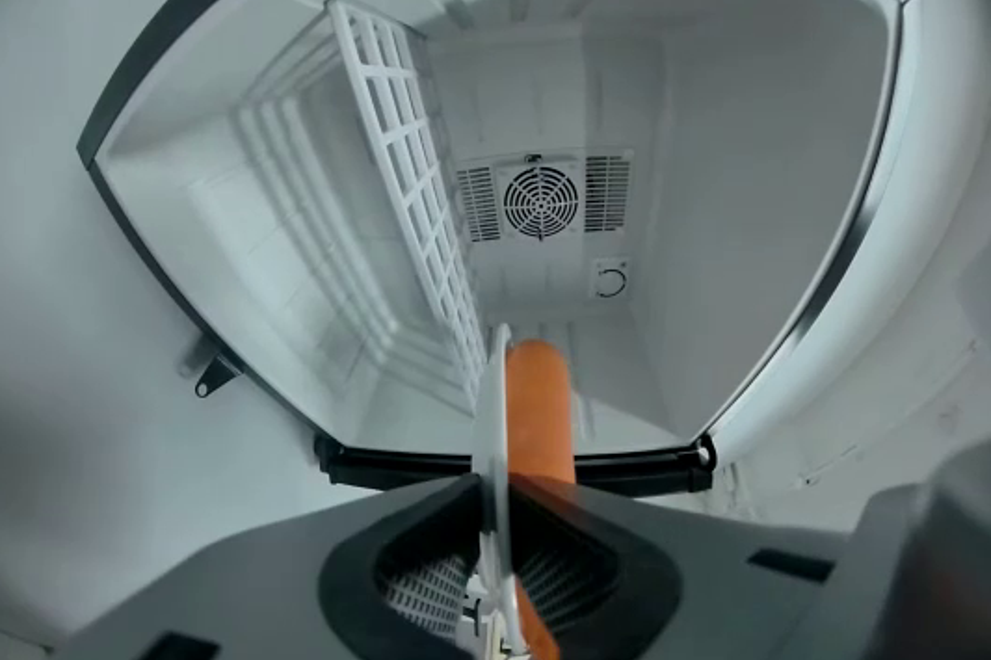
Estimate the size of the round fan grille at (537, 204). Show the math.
True size ~ 8.8 cm
Endpoints: (514, 228), (567, 175)
Size in the image = sqrt((567 - 514)**2 + (228 - 175)**2) = 75 px
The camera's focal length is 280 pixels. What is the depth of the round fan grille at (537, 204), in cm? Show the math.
Depth = focal length * true size / size in the image = 280 * 8.8 / 75 = 32.9 cm
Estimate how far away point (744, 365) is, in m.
0.181
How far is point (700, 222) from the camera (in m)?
0.216
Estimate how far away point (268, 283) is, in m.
0.235
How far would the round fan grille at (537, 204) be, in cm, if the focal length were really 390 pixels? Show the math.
Depth = focal length * true size / size in the image = 390 * 8.8 / 75 = 45.8 cm
